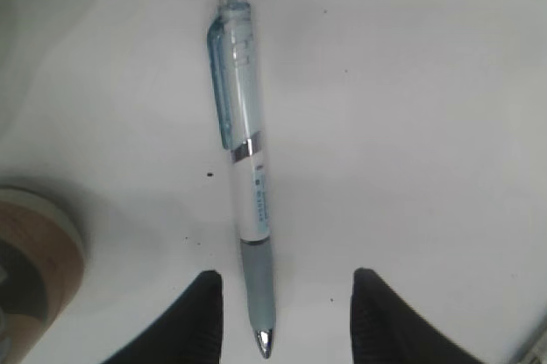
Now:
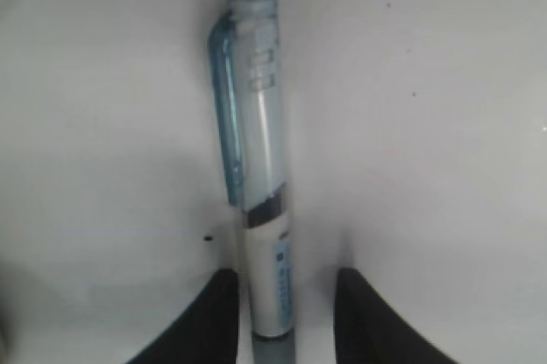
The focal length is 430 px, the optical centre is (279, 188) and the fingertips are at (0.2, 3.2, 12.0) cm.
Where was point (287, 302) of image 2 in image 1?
[263, 216]
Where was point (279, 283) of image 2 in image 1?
[257, 201]
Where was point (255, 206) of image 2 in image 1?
[239, 145]
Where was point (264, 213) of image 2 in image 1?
[245, 150]
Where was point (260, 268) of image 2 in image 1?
[243, 190]
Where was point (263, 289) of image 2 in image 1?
[246, 205]
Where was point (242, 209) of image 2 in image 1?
[231, 150]
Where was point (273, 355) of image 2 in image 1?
[254, 255]
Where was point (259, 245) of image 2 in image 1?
[242, 173]
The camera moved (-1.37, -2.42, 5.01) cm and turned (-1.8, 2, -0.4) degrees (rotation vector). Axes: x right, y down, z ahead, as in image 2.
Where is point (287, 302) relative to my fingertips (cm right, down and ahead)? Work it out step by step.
Match in image 1: (263, 216)
Lens distortion: small
Without the rotation = (263, 216) rotated by (1.8, -2, 0.4) degrees = (248, 202)
Disparity in y = 202 - 302 = -100 px
Pixels from centre = 202 - 188 = 14 px
Depth = (focal length * move down - pixels from centre * move ahead) / disparity = (430 * (-2.42) - 14 * 5.01) / (-100) = (-1040.6 - 70.14) / (-100) = -1110.74 / (-100) = 11.1 cm
Right of the camera = (x - centre x) * depth / focal length = (287 - 279) * 11.1 / 430 = 0.2 cm
Down from the camera = (y - centre y) * depth / focal length = (302 - 188) * 11.1 / 430 = 2.9 cm
Offset = (right, down, depth) - fingertips = (0.2, 2.9, 11.1) - (0.2, 3.2, 12.0) = (0.0, -0.3, -0.9) cm
Would closing now pinch that exact spot? yes
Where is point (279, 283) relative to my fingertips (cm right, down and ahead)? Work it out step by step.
Match in image 1: (257, 201)
Lens distortion: small
Without the rotation = (257, 201) rotated by (1.8, -2, 0.4) degrees = (242, 187)
Disparity in y = 187 - 283 = -96 px
Pixels from centre = 187 - 188 = -1 px
Depth = (focal length * move down - pixels from centre * move ahead) / disparity = (430 * (-2.42) - (-1) * 5.01) / (-96) = (-1040.6 - (-5.01)) / (-96) = -1035.59 / (-96) = 10.8 cm
Right of the camera = (x - centre x) * depth / focal length = (279 - 279) * 10.8 / 430 = 0.0 cm
Down from the camera = (y - centre y) * depth / focal length = (283 - 188) * 10.8 / 430 = 2.4 cm
Offset = (right, down, depth) - fingertips = (0.0, 2.4, 10.8) - (0.2, 3.2, 12.0) = (-0.2, -0.8, -1.2) cm
Would closing now pinch that exact spot? maybe
